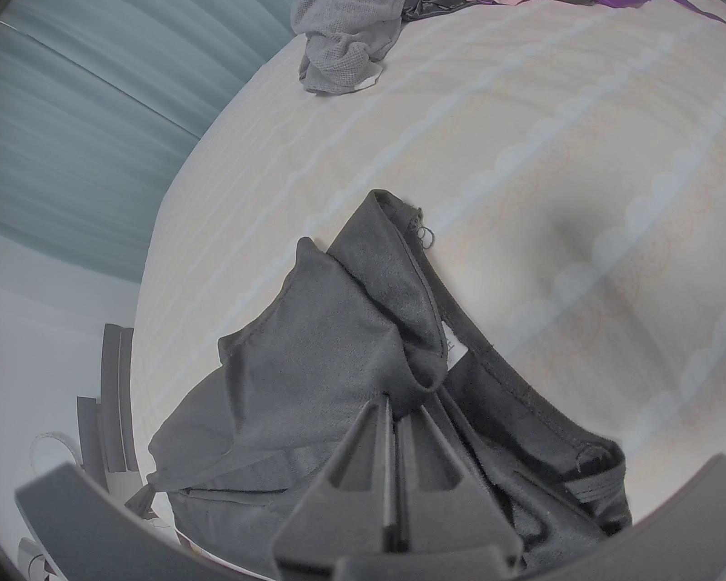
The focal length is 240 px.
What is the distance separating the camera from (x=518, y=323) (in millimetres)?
97

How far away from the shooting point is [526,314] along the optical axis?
0.096 metres

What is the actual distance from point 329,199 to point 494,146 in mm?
132

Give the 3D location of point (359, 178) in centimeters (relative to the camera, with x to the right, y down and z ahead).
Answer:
(-0.4, -8.9, 17.6)

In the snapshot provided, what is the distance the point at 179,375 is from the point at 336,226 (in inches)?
14.37

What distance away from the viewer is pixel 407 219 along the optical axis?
133mm

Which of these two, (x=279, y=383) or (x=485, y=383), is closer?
(x=485, y=383)

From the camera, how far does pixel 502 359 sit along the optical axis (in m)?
0.096

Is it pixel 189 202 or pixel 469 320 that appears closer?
pixel 469 320

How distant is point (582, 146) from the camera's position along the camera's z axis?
0.284ft

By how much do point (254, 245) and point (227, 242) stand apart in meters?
0.088

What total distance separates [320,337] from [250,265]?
0.143 meters

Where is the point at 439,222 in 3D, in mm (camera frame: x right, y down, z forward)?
(45, -40, 131)

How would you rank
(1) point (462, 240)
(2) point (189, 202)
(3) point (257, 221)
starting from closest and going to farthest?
(1) point (462, 240) → (3) point (257, 221) → (2) point (189, 202)

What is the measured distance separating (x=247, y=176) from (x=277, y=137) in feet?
0.240

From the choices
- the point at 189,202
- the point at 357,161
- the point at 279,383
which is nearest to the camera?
the point at 279,383

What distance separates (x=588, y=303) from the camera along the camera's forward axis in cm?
7.9

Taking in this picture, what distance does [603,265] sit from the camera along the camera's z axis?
0.077 meters

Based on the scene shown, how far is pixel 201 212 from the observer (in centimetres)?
42.6

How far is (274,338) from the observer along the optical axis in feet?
0.570

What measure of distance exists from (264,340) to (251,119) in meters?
0.514

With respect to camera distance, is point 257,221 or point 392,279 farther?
point 257,221

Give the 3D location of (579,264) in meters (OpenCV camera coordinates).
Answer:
(0.102, -0.011, 0.084)
